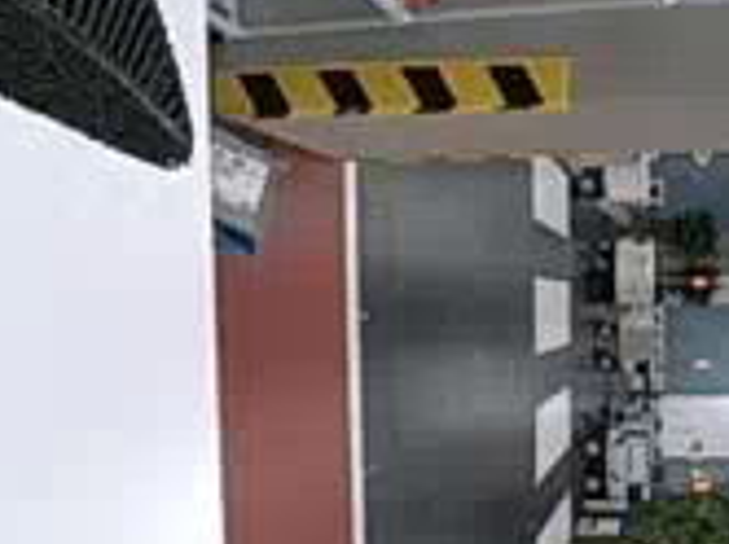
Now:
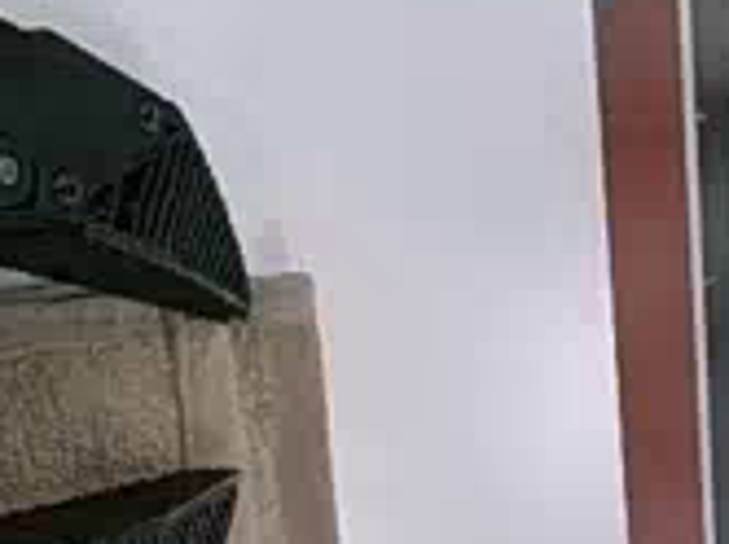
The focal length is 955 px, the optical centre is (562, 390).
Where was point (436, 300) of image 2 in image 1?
[69, 528]
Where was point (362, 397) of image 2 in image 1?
out of view
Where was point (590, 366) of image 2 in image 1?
out of view
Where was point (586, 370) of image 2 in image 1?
out of view
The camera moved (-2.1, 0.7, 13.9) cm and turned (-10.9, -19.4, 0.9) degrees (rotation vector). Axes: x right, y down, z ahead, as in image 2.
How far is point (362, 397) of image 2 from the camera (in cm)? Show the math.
In image 1: out of view, so can't triangulate
Depth by eye ≈ 26.6 cm
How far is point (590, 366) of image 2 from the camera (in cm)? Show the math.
In image 1: out of view, so can't triangulate
Depth by eye ≈ 39.6 cm
